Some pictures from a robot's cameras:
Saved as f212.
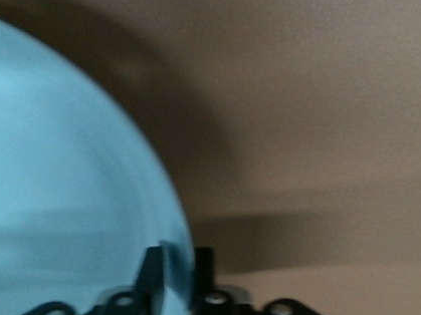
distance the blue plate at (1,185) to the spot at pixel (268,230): 10.7cm
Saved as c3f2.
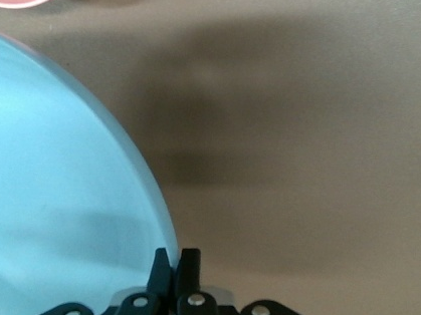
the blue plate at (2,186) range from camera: 18.9cm
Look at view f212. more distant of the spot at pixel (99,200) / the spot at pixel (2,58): the spot at pixel (99,200)
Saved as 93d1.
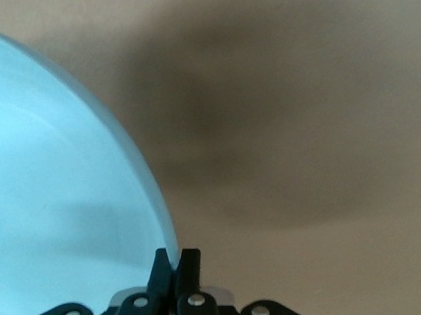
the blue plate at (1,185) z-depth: 19.6cm
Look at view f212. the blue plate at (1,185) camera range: 14.8cm
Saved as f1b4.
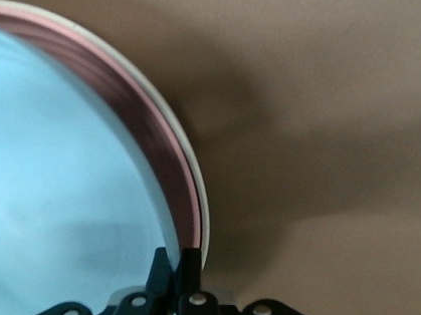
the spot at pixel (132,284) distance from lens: 19.2cm
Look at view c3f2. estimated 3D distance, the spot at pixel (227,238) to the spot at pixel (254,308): 21.5cm
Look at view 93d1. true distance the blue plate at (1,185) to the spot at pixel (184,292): 12.2cm
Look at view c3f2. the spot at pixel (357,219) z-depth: 29.7cm
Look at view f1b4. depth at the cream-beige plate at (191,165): 16.9cm
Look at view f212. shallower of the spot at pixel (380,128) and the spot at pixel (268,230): the spot at pixel (380,128)
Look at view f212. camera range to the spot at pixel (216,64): 13.5cm
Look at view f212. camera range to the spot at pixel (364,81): 13.5cm
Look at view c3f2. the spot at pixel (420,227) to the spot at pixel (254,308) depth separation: 17.4cm
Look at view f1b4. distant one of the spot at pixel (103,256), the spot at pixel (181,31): the spot at pixel (103,256)
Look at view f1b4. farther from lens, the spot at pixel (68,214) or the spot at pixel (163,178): the spot at pixel (68,214)
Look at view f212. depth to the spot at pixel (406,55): 13.0cm
